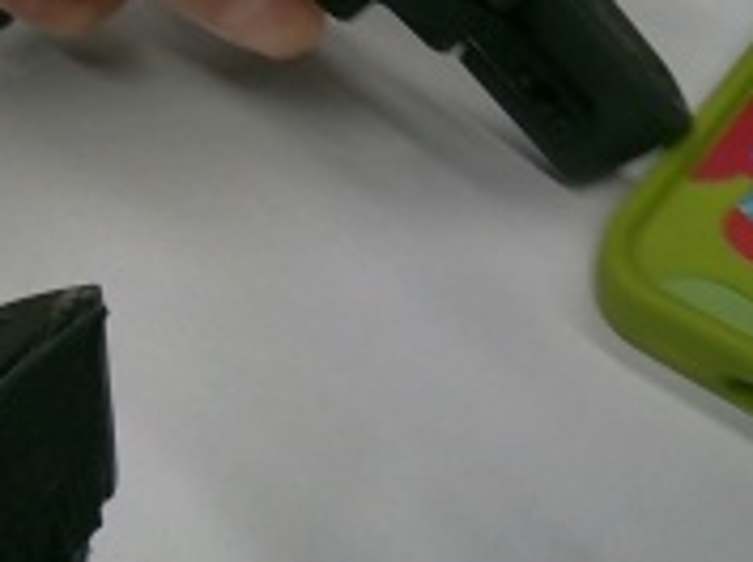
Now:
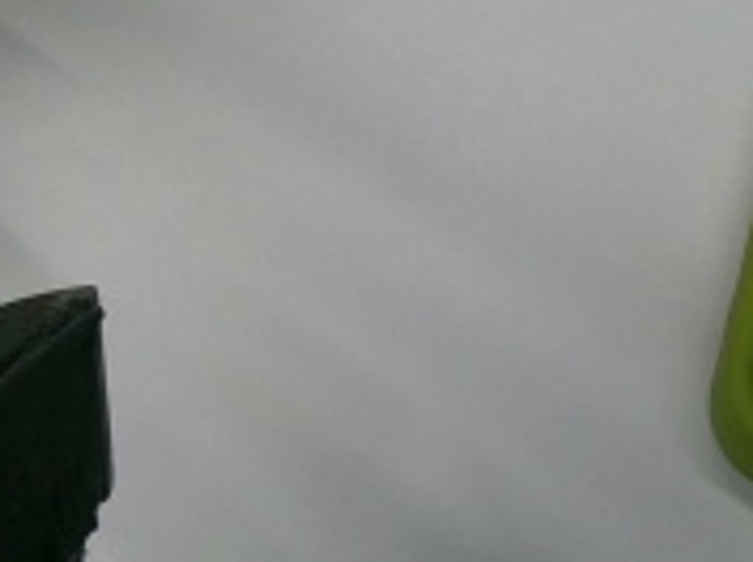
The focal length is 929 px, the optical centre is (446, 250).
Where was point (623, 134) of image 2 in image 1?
hidden
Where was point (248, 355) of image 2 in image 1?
[208, 255]
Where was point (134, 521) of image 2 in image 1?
hidden
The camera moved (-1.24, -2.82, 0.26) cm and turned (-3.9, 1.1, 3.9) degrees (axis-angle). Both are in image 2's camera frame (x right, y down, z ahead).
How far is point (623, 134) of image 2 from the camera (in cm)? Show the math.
Same point in image 1: hidden, so can't triangulate
Depth by eye ~ 19.9 cm
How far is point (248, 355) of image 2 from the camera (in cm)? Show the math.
Same point in image 1: (208, 255)
Lens distortion: small
Without the rotation = (208, 255) rotated by (3.9, -1.1, -3.9) degrees = (187, 209)
Parallax in y = 209 - 355 = -146 px
Pixels from centre = 209 - 250 = -41 px
Depth = (focal length * move down - pixels from centre * move ahead) / parallax = (929 * (-2.82) - (-41) * 0.26) / (-146) = (-2619.78 - (-10.66)) / (-146) = -2609.12 / (-146) = 17.9 cm
